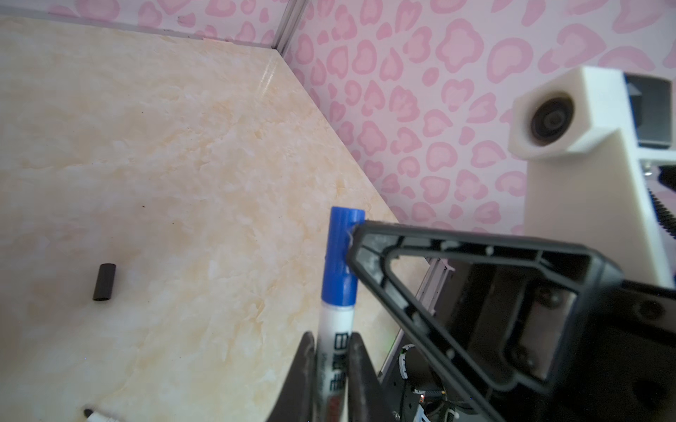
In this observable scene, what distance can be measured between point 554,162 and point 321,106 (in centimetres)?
68.2

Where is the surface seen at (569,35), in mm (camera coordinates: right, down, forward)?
(406, -276, 399)

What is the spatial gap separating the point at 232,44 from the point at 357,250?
0.667 m

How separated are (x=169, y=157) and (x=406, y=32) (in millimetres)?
538

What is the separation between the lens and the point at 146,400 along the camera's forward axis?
9.17 inches

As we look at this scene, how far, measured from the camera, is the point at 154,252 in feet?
0.957

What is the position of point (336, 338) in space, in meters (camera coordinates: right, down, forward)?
(0.002, 0.041, 0.080)

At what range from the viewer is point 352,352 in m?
0.076

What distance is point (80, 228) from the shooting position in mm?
263

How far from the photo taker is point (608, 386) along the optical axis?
0.240ft

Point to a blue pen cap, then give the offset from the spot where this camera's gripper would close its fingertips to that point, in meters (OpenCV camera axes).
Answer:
(342,256), offset (0.005, -0.035, -0.008)

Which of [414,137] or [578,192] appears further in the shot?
[414,137]

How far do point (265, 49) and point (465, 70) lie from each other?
0.499m

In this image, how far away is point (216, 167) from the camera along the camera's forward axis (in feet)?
1.289

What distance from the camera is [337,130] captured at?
716 mm

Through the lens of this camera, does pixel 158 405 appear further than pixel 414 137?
No

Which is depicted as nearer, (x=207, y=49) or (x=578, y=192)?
(x=578, y=192)

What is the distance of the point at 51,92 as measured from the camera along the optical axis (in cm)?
30.6
